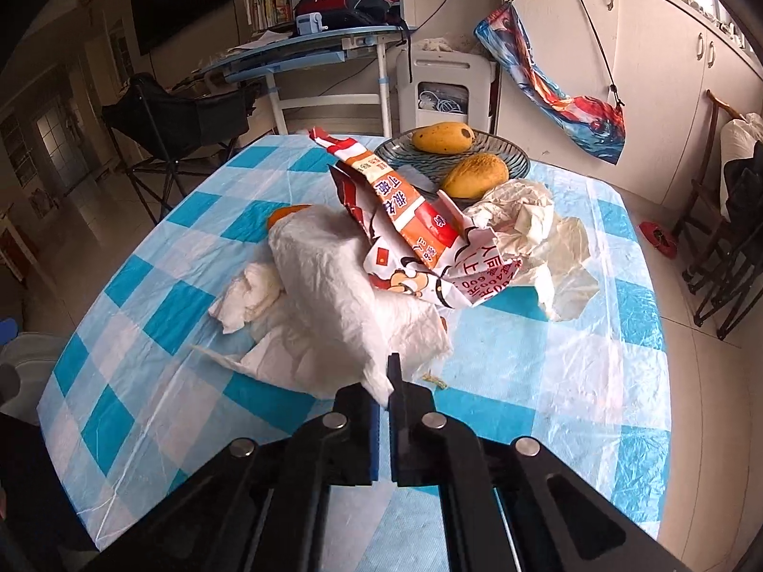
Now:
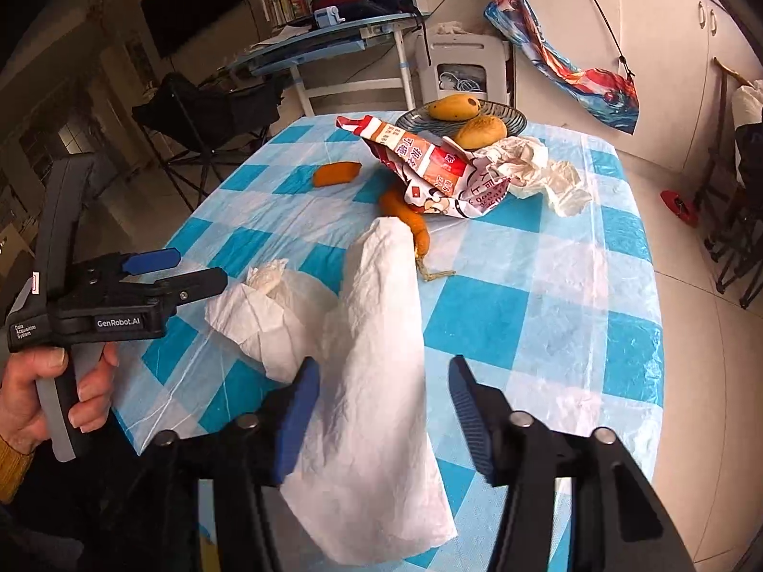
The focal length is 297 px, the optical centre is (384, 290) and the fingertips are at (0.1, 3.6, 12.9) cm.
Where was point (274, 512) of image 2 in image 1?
out of view
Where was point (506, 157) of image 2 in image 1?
[498, 218]
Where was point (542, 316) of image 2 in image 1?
[550, 441]
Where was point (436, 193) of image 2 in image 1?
[412, 265]
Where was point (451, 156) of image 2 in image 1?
[442, 219]
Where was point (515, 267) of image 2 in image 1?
[519, 376]
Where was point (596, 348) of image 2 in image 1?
[604, 474]
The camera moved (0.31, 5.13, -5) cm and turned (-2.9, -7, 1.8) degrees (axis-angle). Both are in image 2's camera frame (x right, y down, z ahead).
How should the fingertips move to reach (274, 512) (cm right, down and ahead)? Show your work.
In image 1: out of view, so can't triangulate
Estimated depth ≈ 11.7 cm
Right of the camera ≈ -5.9 cm
Down from the camera ≈ 11.8 cm
Offset = (right, down, depth) - fingertips = (-5.9, 11.8, 11.7) - (0.1, 3.6, 12.9) = (-6.0, 8.2, -1.2) cm
Between the fingers? no
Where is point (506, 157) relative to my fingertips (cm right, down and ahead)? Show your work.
In image 1: (498, 218)
Lens distortion: too large to triangulate
Estimated depth ≈ 22.2 cm
Right of the camera ≈ 10.5 cm
Down from the camera ≈ -11.5 cm
Offset = (right, down, depth) - fingertips = (10.5, -11.5, 22.2) - (0.1, 3.6, 12.9) = (10.4, -15.1, 9.3) cm
Between the fingers? no
